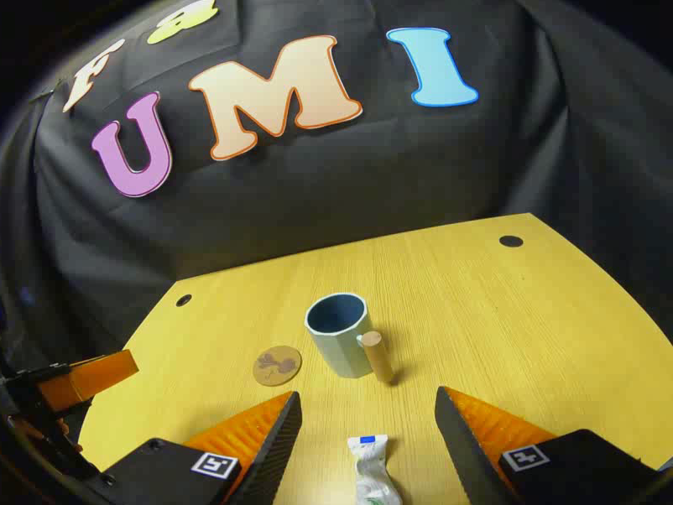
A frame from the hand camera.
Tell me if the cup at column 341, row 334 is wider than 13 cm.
Nope.
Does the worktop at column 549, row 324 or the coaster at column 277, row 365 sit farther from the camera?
coaster
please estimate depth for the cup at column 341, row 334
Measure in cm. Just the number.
30.1
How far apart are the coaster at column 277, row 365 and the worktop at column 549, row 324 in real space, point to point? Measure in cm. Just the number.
43.4
